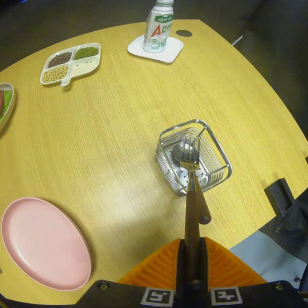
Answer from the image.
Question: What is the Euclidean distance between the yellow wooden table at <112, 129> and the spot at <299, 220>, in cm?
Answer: Approximately 159.6 centimetres.

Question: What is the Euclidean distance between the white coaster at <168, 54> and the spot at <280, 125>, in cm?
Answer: Approximately 38.9 centimetres.

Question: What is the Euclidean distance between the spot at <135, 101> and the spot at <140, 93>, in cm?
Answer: Approximately 2.9 centimetres.

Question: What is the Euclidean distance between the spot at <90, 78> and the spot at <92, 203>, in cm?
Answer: Approximately 32.8 centimetres.

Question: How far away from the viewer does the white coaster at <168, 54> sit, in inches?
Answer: Approximately 17.1 inches.

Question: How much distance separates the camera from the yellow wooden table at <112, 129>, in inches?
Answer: Approximately 13.5 inches.

